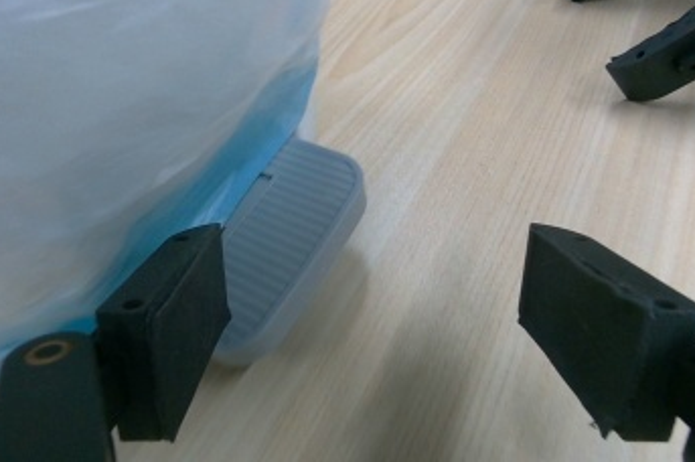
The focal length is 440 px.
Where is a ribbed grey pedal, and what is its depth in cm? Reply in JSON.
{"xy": [294, 219], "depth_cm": 13.1}
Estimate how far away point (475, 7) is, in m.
0.239
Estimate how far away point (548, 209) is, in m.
0.156
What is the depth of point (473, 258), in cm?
14.8
